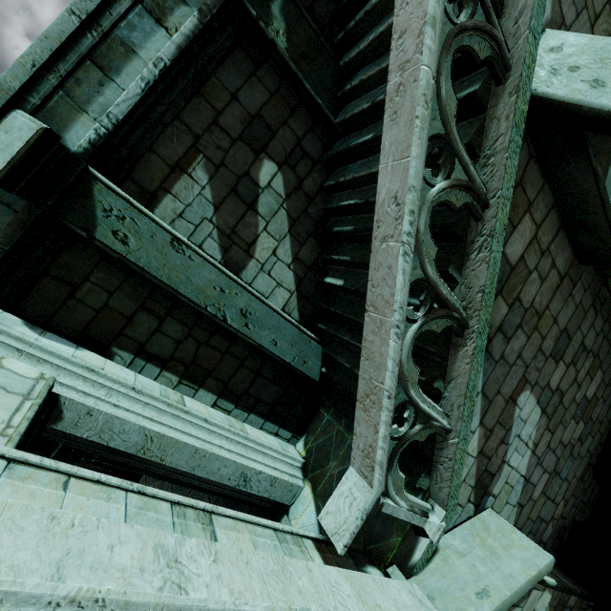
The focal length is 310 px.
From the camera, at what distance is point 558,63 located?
2.62 m

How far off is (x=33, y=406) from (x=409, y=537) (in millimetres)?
3852

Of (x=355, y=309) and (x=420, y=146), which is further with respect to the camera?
(x=355, y=309)

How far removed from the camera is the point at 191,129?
3832 mm

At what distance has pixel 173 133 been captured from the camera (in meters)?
3.74

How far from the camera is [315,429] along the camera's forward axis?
5121mm

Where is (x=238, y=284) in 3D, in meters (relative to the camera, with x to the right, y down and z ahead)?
(-0.93, -0.30, 4.23)

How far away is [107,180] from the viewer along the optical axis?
3.34m

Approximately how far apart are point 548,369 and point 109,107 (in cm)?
623

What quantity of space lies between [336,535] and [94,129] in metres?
4.59

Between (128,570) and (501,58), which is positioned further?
(501,58)

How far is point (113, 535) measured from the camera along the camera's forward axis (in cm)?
152

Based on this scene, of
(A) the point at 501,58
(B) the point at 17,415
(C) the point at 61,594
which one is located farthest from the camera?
(A) the point at 501,58

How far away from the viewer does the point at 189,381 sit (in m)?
4.45

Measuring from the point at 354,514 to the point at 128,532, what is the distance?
179cm

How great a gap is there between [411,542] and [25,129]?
5.53 meters

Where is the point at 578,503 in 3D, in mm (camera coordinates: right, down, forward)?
(5200, 3779, 5828)

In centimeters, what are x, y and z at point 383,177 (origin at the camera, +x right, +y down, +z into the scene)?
(60, -99, 236)

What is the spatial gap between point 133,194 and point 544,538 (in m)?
8.48

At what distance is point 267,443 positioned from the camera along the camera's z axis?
4.58 metres

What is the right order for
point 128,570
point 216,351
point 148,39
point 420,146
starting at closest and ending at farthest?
1. point 128,570
2. point 420,146
3. point 148,39
4. point 216,351

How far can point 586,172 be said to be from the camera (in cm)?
295

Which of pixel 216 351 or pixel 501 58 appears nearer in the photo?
pixel 501 58
